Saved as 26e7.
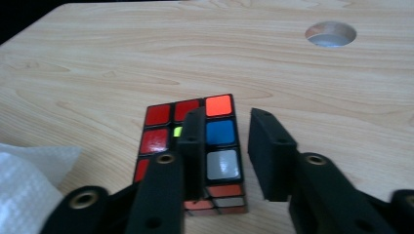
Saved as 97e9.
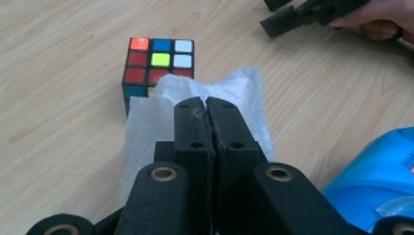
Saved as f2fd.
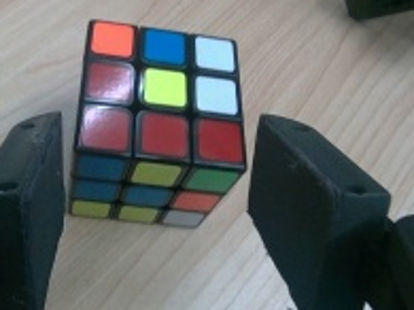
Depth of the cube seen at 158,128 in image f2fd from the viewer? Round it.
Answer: 0.15 m
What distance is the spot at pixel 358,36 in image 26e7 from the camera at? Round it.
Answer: 0.22 m
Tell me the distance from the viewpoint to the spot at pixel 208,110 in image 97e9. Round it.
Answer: 0.11 m
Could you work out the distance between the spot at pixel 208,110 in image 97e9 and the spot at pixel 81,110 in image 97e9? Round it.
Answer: 0.21 m
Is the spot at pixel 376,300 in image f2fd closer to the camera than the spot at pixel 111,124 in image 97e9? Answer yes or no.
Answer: yes
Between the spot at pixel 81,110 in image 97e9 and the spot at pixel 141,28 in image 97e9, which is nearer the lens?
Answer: the spot at pixel 81,110 in image 97e9
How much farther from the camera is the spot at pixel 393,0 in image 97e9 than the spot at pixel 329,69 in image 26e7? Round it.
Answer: 0.12 m
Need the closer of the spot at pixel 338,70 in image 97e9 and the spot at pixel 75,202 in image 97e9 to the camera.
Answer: the spot at pixel 75,202 in image 97e9
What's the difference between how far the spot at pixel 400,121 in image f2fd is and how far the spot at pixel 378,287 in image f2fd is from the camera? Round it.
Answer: 0.18 m
